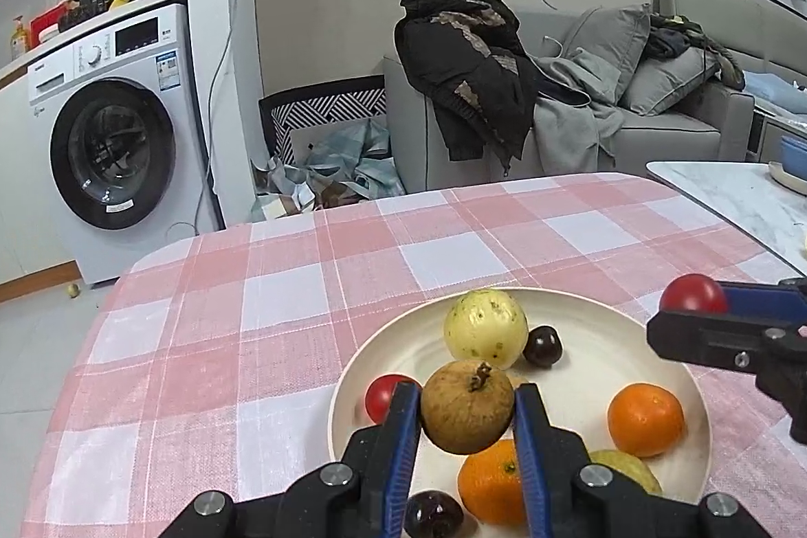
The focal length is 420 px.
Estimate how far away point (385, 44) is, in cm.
154.8
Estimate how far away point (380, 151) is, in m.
1.69
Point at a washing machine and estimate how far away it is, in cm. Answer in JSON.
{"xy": [151, 196], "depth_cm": 97.9}
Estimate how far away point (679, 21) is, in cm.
132.8
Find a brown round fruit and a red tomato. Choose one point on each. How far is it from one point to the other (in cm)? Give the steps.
Brown round fruit: at (468, 398), depth ~ 10.7 cm
Red tomato: at (689, 292), depth ~ 14.1 cm
Gap in the image plane ~ 8.6 cm
Depth gap = 14.1 - 10.7 = 3.4 cm
Distance = sqrt(gap in the image plane**2 + depth gap**2) = sqrt(8.6**2 + 3.4**2) = 9.2 cm
